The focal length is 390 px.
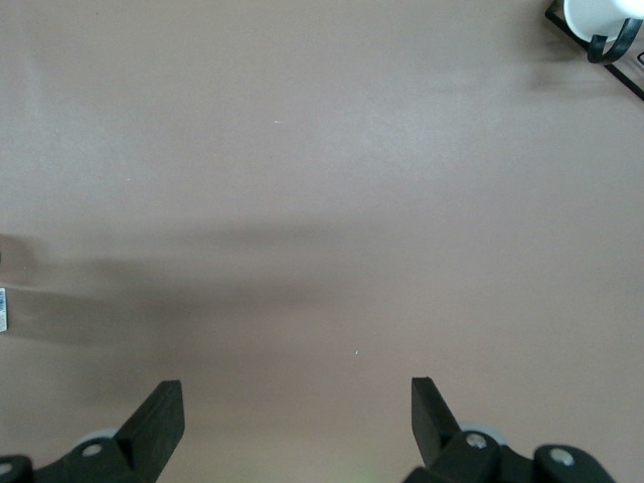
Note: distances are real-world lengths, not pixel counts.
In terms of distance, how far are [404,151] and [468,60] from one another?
0.486 feet

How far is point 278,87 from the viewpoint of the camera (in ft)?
1.806

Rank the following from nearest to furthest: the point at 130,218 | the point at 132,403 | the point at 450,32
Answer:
the point at 450,32, the point at 130,218, the point at 132,403

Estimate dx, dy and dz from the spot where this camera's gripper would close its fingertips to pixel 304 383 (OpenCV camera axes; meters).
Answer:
(-0.022, 0.169, 0.468)

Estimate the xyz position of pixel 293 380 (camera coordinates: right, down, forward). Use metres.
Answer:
(-0.051, 0.224, 0.632)

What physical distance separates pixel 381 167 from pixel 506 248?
8.71 inches

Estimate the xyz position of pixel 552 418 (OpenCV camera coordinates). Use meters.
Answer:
(0.369, 0.283, 0.622)

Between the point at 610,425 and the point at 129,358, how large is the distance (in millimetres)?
788

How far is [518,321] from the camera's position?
596mm

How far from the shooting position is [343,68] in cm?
54.2

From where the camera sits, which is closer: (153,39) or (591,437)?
(153,39)

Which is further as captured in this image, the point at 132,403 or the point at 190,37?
the point at 132,403

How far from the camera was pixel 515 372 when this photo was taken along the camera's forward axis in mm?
611

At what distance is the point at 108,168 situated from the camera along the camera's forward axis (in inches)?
22.95

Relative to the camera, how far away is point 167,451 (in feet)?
0.434

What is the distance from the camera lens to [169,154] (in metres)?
0.575

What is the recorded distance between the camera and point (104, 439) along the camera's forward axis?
0.107 metres

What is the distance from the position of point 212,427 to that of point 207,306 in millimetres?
215

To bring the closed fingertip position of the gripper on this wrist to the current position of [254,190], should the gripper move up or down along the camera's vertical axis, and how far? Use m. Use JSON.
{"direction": "up", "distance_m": 0.138}

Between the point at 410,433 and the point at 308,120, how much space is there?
52.3 cm

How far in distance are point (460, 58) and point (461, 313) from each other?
14.51 inches

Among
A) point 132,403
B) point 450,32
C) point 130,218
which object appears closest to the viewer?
point 450,32

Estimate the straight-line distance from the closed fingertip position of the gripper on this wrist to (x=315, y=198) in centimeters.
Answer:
43.1

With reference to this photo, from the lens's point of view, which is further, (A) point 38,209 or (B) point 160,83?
(A) point 38,209

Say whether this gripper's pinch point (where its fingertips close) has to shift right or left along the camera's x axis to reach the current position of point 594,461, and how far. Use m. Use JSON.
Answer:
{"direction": "right", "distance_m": 0.077}

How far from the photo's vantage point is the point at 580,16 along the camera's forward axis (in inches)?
17.58

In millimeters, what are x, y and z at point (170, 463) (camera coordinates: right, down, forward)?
(-268, 384, 672)
